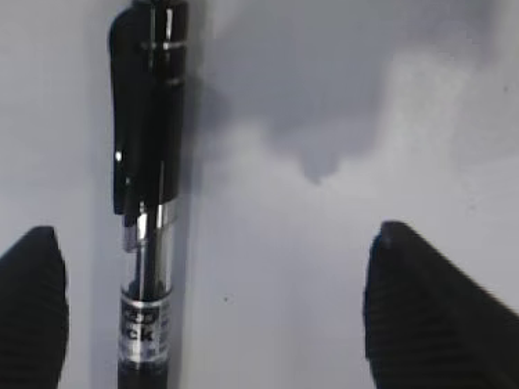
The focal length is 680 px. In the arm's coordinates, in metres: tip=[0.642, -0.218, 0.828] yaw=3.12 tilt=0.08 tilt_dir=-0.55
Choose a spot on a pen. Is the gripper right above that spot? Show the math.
Pen: at (147, 38)
Going straight down, the gripper lands at: (219, 157)
Offset right in the image ~ -0.015 m
Offset up in the image ~ 0.030 m
Image right, in the arm's axes = (cos(yaw), sin(yaw)) = (cos(3.12), sin(3.12)) = (-1.000, 0.022)
Image up, in the arm's axes = (-sin(yaw), cos(yaw)) = (-0.022, -1.000)
Move = offset right * image right + offset up * image up = -0.015 * (-1.000, 0.022) + 0.030 * (-0.022, -1.000) = (0.014, -0.030) m
Goal = tip + move = (0.642, -0.218) + (0.014, -0.030) = (0.656, -0.248) m
Length of the move = sqrt(0.014**2 + (-0.030)**2) = 0.033 m
Lined up (within 0.02 m)? 0.033 >= 0.02, so no
